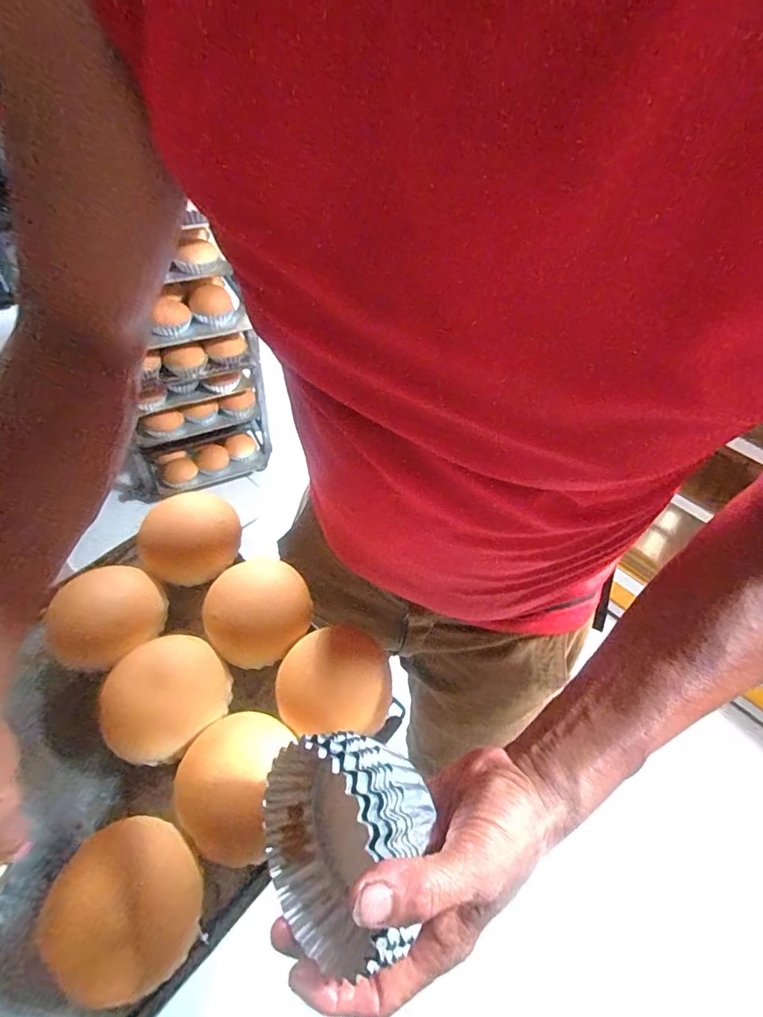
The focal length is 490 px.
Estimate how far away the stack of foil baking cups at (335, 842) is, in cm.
25.9
